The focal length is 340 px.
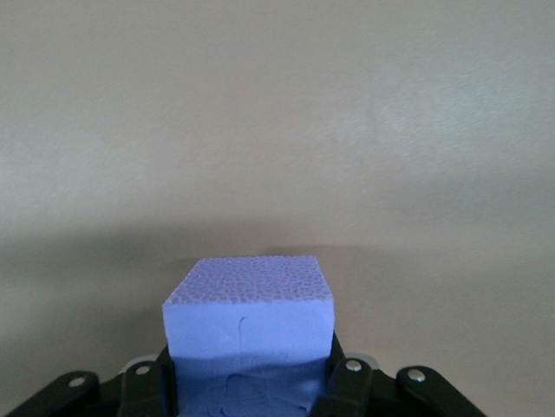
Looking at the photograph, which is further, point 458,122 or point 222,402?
point 458,122

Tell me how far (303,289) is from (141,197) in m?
0.14

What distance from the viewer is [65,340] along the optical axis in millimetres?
225

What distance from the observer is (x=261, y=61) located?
207mm

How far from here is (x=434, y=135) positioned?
20.8 cm

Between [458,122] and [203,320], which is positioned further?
[458,122]

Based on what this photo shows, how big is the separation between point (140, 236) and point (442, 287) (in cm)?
19.8

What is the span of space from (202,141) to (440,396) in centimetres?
17.8

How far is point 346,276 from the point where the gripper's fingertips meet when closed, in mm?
77

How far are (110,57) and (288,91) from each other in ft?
0.37

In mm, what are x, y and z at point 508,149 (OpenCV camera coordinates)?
(143, -37, 207)

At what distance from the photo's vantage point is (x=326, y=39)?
0.671 feet

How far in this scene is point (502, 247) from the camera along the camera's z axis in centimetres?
21.2

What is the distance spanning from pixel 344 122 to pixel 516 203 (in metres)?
0.12

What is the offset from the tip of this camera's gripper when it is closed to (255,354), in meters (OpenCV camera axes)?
(0.002, -0.009, -0.045)

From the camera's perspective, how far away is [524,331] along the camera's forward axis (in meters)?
0.22

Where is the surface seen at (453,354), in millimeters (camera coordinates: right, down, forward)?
(114, 94, 218)

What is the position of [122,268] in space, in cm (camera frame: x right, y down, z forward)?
(-10.3, 3.8, 22.0)

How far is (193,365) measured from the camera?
117 millimetres

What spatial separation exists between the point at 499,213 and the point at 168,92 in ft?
0.73

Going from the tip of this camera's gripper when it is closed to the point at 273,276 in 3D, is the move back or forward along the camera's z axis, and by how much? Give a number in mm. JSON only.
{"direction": "back", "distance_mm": 22}

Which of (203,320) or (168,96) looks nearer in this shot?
(203,320)

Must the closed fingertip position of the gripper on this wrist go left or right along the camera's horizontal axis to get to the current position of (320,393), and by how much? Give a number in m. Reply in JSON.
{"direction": "right", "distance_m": 0.026}

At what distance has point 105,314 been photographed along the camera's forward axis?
0.22 meters

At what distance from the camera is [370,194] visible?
0.694ft
